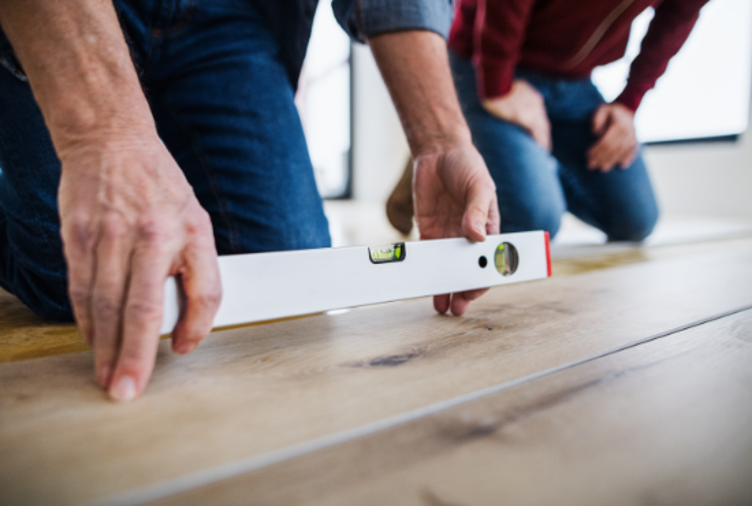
Q: How long is the spirit level at 364,275 in reality?
A: about 36.0 cm
Q: Grasp planning: width of the spirit level at 364,275?
A: about 5.2 cm
Q: Please report the distance between the lens and the spirit level at 364,275.
A: about 56.6 cm
